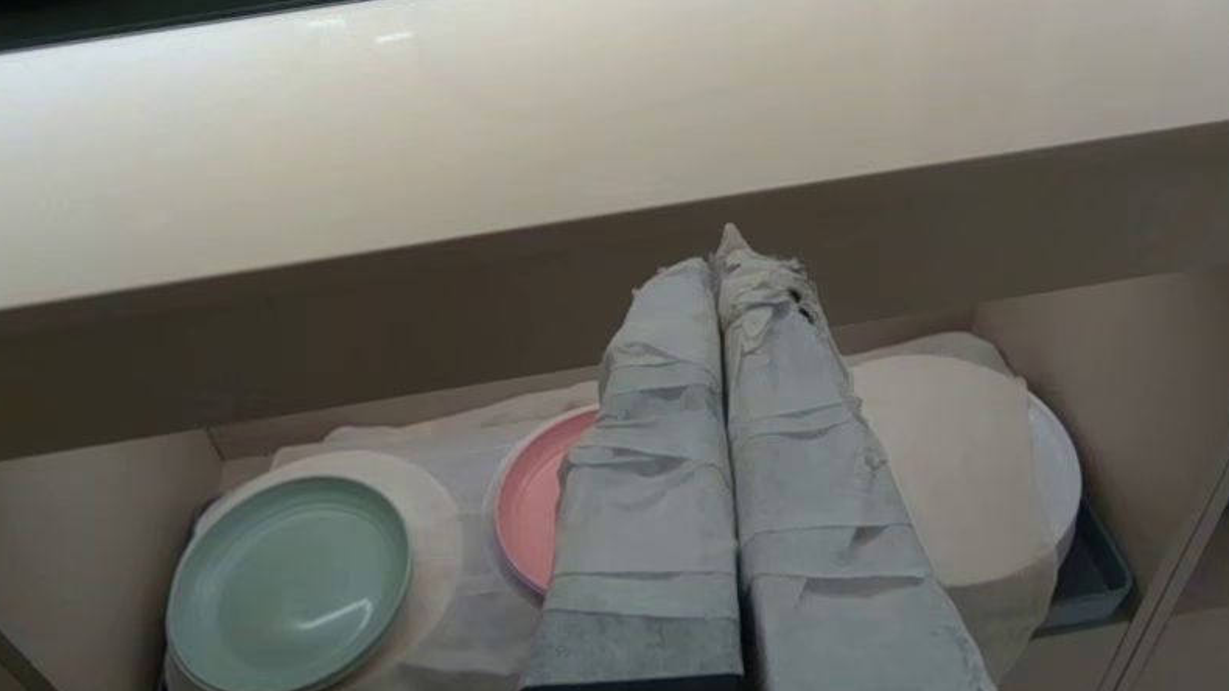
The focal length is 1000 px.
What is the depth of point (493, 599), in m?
0.776
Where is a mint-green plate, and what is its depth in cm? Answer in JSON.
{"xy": [294, 570], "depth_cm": 80.0}
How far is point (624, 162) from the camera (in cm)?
46.9
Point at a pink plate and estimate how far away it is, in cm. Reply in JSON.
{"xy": [529, 477], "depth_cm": 84.3}
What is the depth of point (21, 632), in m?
0.616
